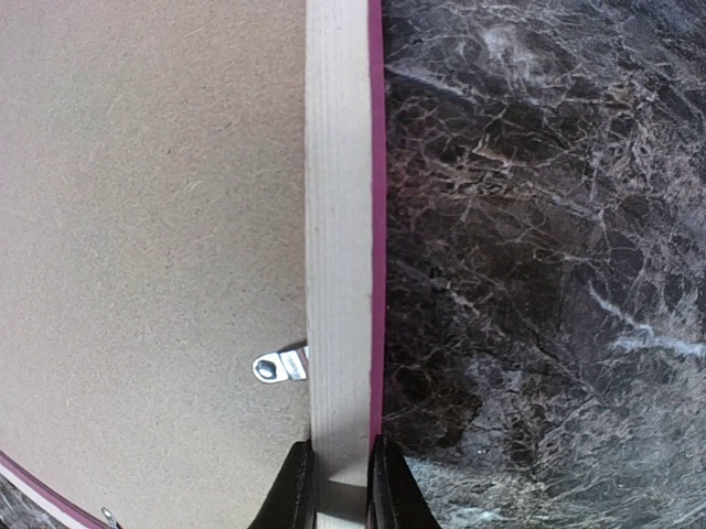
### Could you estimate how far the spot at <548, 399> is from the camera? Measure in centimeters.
About 8.8 cm from the camera.

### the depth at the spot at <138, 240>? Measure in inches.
Depth: 4.1 in.

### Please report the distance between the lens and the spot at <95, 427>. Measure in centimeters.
I'd say 12.4 cm.

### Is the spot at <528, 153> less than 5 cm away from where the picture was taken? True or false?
false

